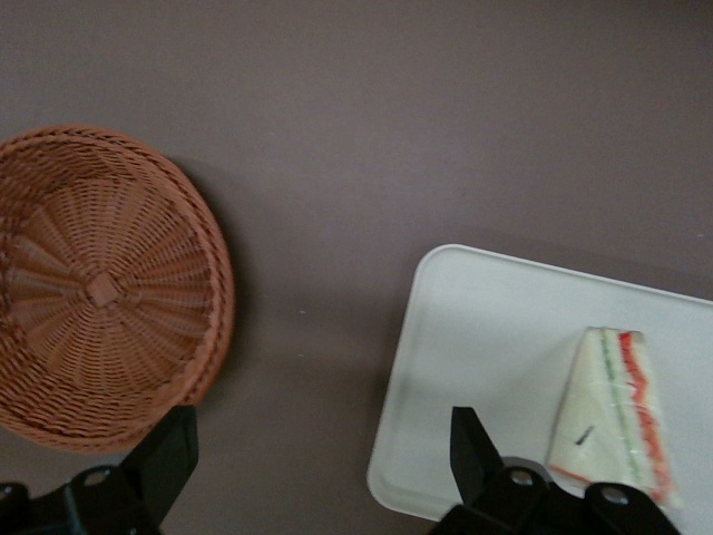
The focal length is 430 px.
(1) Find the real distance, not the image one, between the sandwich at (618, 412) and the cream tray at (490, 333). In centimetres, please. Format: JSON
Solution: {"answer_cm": 11.8}
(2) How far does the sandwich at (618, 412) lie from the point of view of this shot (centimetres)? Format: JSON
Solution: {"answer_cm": 33.0}
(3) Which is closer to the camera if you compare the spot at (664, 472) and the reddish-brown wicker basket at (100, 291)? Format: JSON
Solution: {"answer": "spot at (664, 472)"}
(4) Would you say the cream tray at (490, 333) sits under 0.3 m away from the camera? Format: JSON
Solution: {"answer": false}
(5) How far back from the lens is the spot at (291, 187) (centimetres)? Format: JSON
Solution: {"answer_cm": 41.1}
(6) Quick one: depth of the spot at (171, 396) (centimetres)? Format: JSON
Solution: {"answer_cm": 39.2}
